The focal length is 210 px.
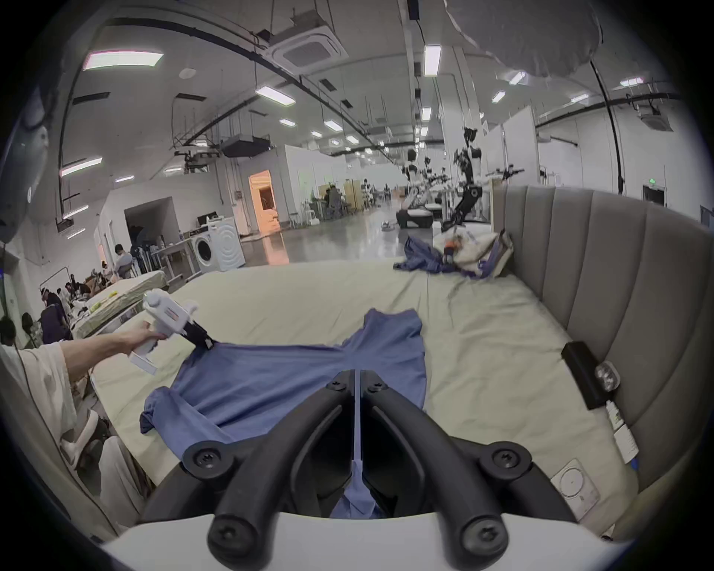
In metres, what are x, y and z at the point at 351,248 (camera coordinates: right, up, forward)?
(-0.075, 0.591, 3.265)

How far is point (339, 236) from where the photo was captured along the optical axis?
13.846 feet

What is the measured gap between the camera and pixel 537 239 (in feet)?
1.570

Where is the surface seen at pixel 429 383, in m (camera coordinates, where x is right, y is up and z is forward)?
(0.134, -0.178, 0.347)

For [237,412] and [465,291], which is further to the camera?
[465,291]

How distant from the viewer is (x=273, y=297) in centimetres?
79.2

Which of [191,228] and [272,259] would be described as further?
[191,228]

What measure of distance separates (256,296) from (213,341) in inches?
13.03

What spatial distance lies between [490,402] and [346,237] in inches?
159.17

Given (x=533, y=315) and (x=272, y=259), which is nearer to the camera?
(x=533, y=315)

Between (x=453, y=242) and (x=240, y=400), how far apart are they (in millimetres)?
896

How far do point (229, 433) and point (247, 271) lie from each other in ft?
3.601

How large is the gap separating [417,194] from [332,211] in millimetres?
3705

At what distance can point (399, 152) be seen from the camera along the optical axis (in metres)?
6.581

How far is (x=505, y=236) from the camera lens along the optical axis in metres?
0.660

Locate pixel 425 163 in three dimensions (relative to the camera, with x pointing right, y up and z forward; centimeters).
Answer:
(151.6, 270.9, 403.7)

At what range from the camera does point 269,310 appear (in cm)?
69.8

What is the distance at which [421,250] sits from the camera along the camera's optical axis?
920 millimetres

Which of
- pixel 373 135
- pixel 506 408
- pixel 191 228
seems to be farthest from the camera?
pixel 373 135

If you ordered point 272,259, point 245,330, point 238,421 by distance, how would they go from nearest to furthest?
point 238,421
point 245,330
point 272,259

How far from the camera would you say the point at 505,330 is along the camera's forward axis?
1.379 ft

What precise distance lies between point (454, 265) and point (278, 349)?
702mm

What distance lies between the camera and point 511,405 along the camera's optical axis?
0.256m
